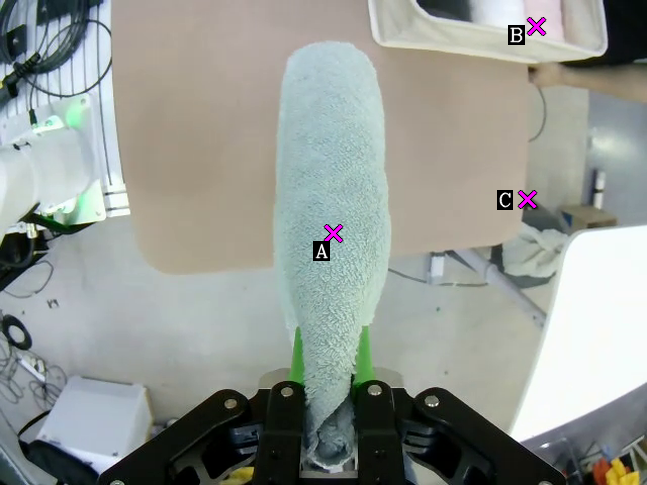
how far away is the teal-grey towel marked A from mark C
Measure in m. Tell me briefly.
About 1.415 m.
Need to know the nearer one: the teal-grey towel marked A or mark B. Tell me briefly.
The nearer one is the teal-grey towel marked A.
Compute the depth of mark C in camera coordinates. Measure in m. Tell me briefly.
That's 1.290 m.
